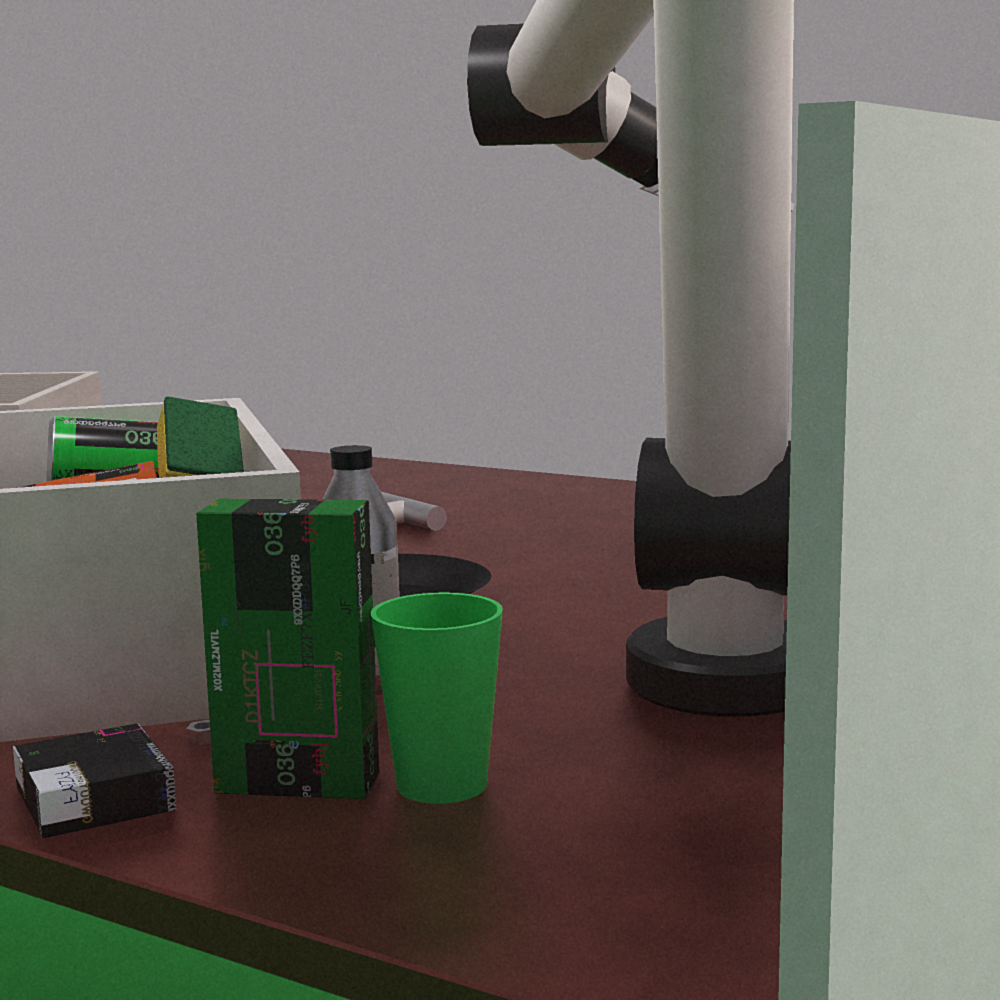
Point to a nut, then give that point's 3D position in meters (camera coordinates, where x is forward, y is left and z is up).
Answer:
(199, 733), at (0.960, 0.199, -0.154)

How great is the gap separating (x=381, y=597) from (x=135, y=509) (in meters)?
0.185

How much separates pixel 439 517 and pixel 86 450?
44.4 centimetres

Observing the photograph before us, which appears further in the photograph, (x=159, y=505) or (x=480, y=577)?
(x=480, y=577)

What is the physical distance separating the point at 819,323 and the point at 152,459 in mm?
840

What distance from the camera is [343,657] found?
0.853 meters

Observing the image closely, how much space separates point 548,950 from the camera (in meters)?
0.693

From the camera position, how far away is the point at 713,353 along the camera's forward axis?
94.0 centimetres

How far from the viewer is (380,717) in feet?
3.305

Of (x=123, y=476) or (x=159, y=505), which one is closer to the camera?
(x=159, y=505)

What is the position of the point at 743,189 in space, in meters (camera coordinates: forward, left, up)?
(0.892, -0.150, 0.191)

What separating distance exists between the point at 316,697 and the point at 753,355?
35.5 cm

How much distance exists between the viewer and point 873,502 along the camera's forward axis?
0.554 meters

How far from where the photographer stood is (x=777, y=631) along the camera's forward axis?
3.373 feet

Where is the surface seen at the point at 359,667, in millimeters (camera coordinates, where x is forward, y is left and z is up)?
(853, 83, -98)

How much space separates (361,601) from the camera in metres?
0.856

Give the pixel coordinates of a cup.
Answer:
[439,690]

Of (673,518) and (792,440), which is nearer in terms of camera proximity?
(792,440)

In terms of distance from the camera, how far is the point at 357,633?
84.9cm
